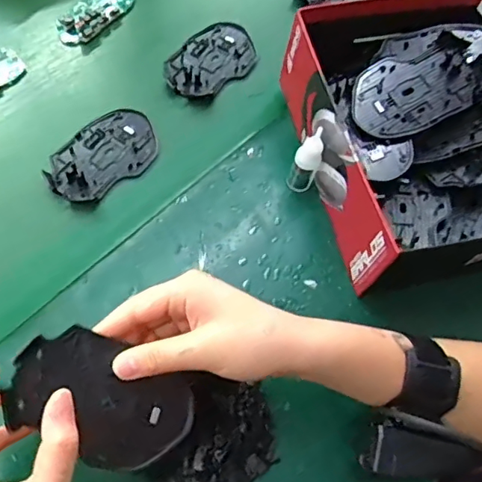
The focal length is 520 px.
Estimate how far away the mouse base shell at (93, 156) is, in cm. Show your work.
Opposite edges: (51, 189), (152, 126)
Real span ≈ 11.1 cm
Span in pixels = √((152 − 51)² + (189 − 126)²) = 119 px
Depth = focal length × real span / span in pixels = 520 × 11.1 / 119 = 48.5 cm
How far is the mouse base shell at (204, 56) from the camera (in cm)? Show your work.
Opposite edges: (170, 87), (250, 37)
Real span ≈ 9.9 cm
Span in pixels = √((250 − 170)² + (87 − 37)²) = 94 px
Depth = focal length × real span / span in pixels = 520 × 9.9 / 94 = 54.8 cm
